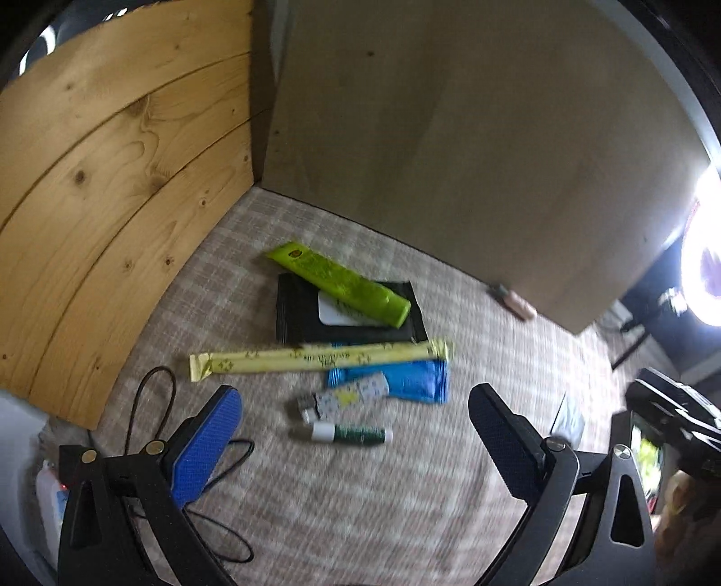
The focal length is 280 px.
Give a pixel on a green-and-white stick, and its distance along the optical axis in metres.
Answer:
(349, 433), 0.213 metres

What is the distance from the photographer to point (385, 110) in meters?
0.233

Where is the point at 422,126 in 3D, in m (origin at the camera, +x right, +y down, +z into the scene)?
(0.066, -0.180, 0.236)

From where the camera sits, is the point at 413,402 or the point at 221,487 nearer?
the point at 221,487

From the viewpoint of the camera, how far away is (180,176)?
0.212 meters

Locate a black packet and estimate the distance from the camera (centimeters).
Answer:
[347, 318], 26.0 centimeters

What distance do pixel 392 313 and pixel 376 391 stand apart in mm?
72

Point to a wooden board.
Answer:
(103, 189)

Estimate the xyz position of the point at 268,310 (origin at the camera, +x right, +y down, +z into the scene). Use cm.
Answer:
(-8.7, 0.8, 26.3)

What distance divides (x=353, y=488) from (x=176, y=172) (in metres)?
0.334

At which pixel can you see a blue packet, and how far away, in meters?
[401,381], 0.254 meters

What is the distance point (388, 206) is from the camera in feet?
1.033

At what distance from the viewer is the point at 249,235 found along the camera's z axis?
29.9cm

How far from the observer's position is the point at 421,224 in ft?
1.051

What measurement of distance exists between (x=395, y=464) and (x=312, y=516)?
0.089 meters

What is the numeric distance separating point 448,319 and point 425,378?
0.084 metres

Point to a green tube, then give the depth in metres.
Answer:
[342,281], 0.264 metres

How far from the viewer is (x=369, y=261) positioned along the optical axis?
0.322 meters

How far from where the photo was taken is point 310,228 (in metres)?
0.324

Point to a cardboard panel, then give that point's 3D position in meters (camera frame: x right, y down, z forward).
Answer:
[473,135], at (0.118, -0.169, 0.226)

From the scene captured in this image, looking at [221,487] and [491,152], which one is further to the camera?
[491,152]

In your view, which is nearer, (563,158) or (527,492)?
(527,492)

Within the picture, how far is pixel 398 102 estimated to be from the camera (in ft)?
0.732
